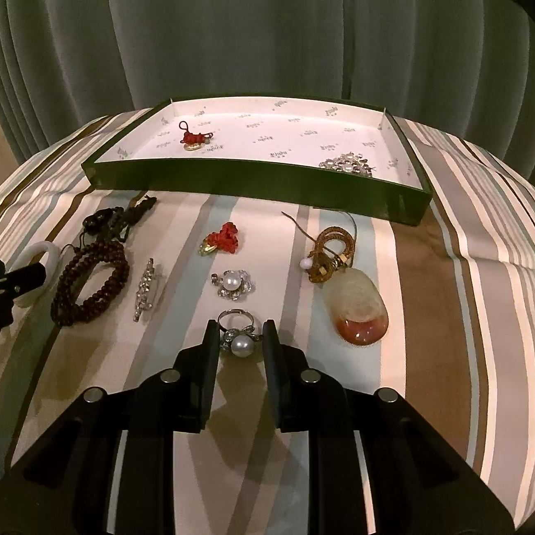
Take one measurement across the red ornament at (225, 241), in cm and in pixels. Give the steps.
Actual size ≈ 1.7 cm
Endpoints: (219, 232), (233, 253)
Apparent size = sqrt((233 - 219)^2 + (253 - 232)^2) = 25 px
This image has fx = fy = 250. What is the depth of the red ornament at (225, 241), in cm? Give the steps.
Distance from the camera = focal length * actual size / apparent size = 250 * 1.7 / 25 = 17.0 cm
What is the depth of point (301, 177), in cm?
16.9
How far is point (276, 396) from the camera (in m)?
0.077
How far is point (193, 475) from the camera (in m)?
0.087
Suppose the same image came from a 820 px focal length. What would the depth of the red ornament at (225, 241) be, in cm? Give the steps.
Distance from the camera = focal length * actual size / apparent size = 820 * 1.7 / 25 = 55.8 cm
